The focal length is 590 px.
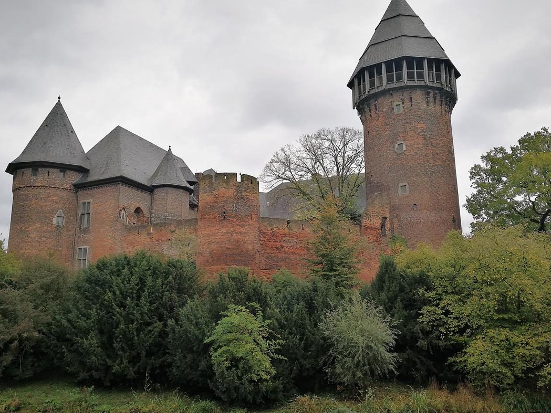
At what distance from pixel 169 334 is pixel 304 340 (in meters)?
4.04

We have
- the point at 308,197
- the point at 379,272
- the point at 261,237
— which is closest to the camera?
the point at 379,272

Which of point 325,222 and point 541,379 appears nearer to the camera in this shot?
point 541,379

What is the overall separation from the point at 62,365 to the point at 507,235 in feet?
48.2

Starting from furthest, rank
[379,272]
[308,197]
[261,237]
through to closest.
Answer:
1. [308,197]
2. [261,237]
3. [379,272]

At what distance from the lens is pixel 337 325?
661 inches

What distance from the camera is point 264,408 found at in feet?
53.5

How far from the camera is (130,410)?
16445 millimetres

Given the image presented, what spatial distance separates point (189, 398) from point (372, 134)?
18.0m

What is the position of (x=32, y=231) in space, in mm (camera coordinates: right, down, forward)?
(-11627, 1182, 27919)

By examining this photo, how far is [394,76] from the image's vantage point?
29.9 metres

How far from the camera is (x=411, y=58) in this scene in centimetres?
2990

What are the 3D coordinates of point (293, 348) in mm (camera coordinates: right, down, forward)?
(525, 4059, 16864)

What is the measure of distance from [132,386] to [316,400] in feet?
19.2

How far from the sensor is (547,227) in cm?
2472

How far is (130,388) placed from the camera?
59.2 ft

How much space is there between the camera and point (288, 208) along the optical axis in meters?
38.7

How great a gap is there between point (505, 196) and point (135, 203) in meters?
17.6

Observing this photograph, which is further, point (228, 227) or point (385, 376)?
point (228, 227)

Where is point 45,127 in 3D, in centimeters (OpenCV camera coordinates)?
(-1193, -409, 3018)

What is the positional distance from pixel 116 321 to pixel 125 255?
2.93 meters

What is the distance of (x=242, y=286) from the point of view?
1809cm

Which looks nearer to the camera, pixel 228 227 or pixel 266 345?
pixel 266 345
